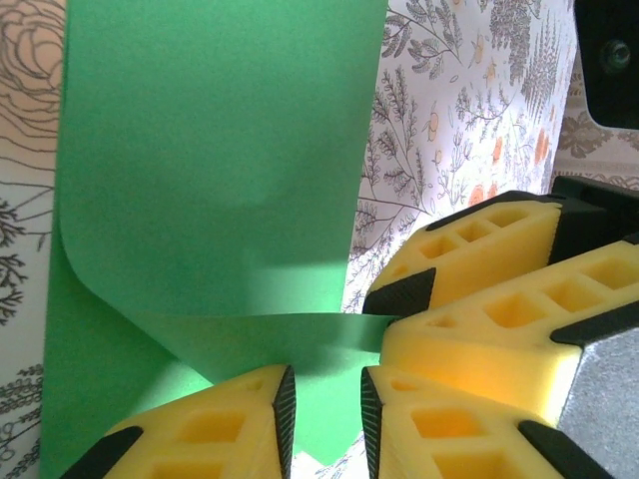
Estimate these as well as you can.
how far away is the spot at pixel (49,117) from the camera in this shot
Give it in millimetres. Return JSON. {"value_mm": 65}
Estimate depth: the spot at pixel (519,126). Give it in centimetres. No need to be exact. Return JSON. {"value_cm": 33}
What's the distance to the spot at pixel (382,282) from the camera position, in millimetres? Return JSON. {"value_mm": 108}
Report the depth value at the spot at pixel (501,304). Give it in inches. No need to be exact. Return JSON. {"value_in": 4}
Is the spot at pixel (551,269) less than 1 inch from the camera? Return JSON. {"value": false}
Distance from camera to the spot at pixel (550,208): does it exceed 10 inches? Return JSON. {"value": false}
